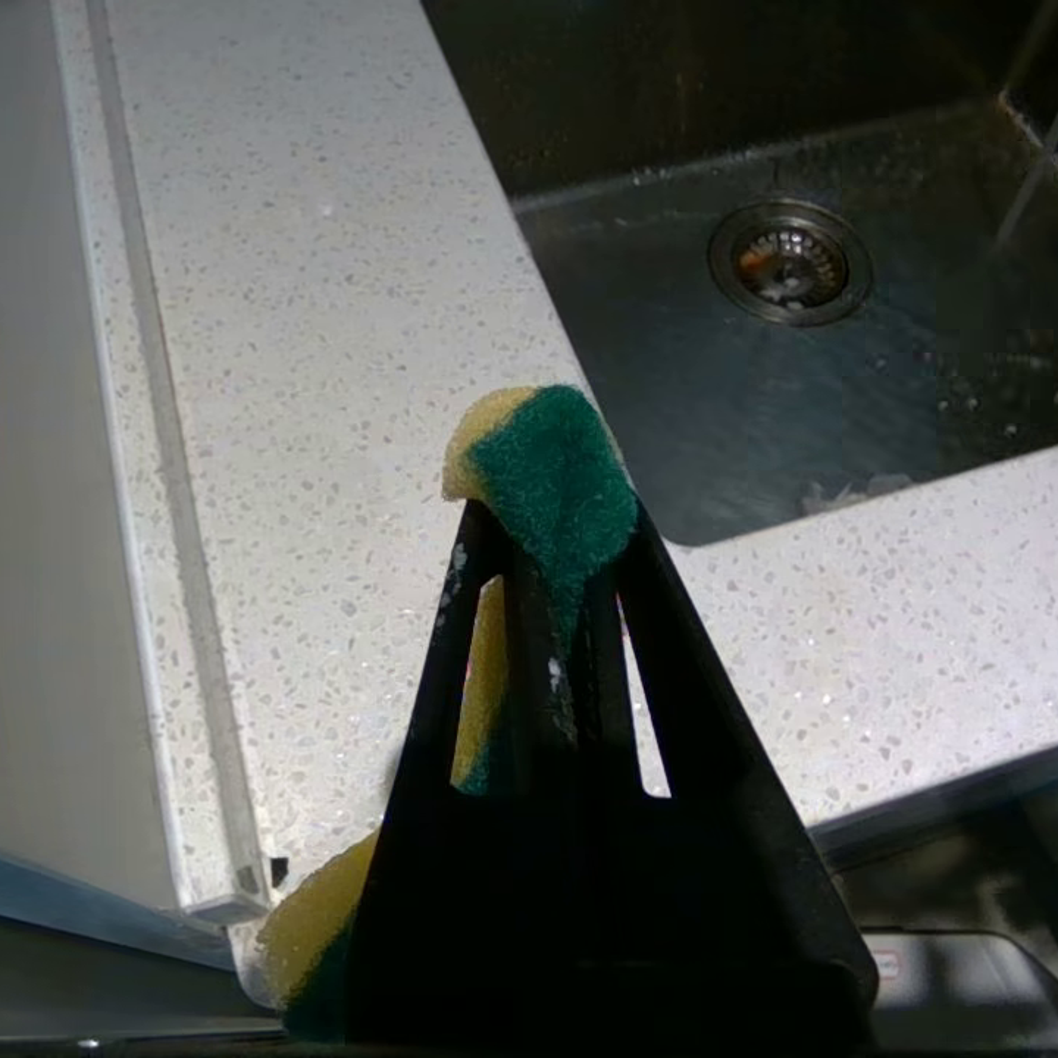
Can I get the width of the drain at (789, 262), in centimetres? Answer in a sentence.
The real-world width of the drain at (789, 262) is close to 12.1 centimetres.

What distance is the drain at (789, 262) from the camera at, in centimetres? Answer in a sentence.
Looking through the camera, the drain at (789, 262) is about 70.9 centimetres away.

